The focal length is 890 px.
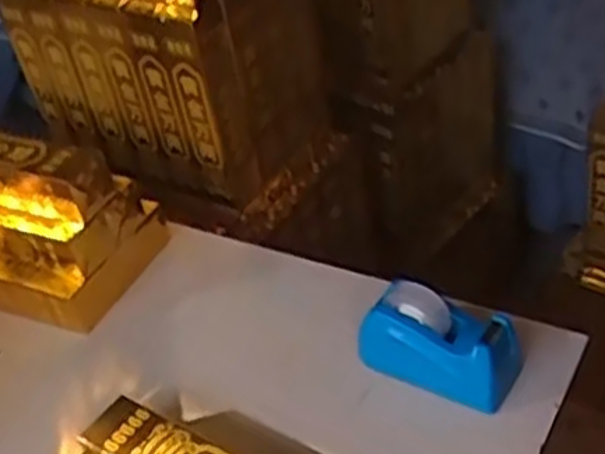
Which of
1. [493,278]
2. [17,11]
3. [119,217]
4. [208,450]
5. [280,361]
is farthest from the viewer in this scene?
[493,278]

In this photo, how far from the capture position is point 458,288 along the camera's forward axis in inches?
49.30

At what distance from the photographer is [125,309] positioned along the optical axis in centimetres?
82.2

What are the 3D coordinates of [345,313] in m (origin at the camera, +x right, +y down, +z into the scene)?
(0.035, 0.070, 0.716)

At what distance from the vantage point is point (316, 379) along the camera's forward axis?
683mm

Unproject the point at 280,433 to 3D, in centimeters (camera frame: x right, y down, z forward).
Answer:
(-1.6, 14.8, 63.9)

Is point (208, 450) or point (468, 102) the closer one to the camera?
point (208, 450)

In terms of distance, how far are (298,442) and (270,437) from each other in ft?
0.071

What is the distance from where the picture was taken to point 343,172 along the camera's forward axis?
104.1cm

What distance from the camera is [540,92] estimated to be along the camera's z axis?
1.274m

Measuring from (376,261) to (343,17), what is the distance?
1.047ft

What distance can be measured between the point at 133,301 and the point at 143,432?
0.765 feet

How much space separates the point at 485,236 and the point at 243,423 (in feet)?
2.346

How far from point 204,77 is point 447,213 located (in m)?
0.558

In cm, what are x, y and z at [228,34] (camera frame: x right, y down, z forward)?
(-6.6, -17.4, 80.8)

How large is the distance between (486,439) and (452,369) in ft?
0.179

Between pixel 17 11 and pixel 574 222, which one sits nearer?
pixel 17 11

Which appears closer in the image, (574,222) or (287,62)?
(287,62)

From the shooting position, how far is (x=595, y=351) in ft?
3.852

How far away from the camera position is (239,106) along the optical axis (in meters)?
0.851

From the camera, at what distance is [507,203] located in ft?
4.401

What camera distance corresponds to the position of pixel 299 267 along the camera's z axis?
2.550 feet

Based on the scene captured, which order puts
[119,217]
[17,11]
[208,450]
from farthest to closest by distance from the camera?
1. [17,11]
2. [119,217]
3. [208,450]
